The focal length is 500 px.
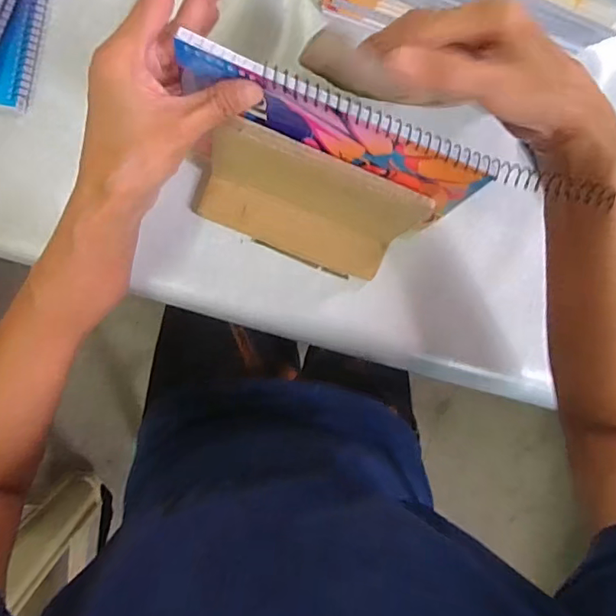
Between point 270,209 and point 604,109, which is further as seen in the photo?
point 270,209

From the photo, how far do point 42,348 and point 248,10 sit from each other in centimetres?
32.3

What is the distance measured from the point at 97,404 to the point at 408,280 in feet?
3.247

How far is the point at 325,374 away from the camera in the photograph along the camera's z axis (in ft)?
2.039

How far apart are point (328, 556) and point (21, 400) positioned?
20.8cm

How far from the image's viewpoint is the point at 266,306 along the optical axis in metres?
0.428

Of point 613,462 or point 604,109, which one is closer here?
point 604,109

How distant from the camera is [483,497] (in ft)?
4.556

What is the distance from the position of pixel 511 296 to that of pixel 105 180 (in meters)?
0.358

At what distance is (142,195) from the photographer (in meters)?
0.289

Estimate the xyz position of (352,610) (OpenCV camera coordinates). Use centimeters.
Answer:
(2.3, 15.3, 25.5)

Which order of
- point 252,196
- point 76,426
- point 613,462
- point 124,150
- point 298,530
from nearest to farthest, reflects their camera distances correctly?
point 124,150 < point 298,530 < point 613,462 < point 252,196 < point 76,426

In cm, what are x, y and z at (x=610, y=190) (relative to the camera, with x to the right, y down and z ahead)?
(17.5, -6.8, 29.2)

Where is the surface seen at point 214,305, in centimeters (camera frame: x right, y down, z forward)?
(-7.8, -0.2, 41.7)

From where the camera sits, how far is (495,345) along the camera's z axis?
46.6cm

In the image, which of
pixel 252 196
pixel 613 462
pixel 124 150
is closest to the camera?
pixel 124 150

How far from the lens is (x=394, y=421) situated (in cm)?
60.4

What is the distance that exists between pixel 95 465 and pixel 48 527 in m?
0.327

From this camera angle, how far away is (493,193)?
1.520 ft

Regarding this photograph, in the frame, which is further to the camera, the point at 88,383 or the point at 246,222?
the point at 88,383

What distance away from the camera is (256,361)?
0.618 metres

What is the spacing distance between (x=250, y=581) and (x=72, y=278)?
7.74 inches

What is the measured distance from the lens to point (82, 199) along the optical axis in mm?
285
